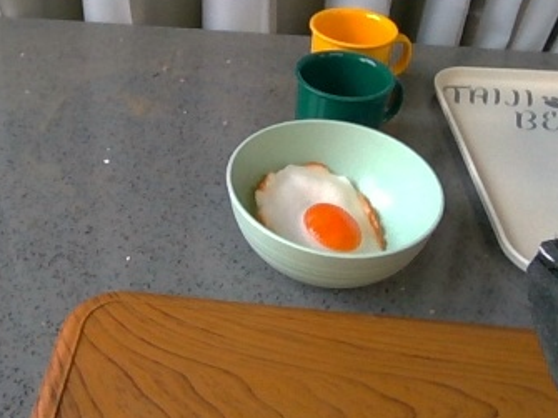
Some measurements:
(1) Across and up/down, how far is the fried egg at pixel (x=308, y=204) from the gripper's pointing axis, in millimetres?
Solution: 63 to the right, then 188 down
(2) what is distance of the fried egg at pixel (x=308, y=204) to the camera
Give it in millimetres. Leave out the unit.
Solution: 421
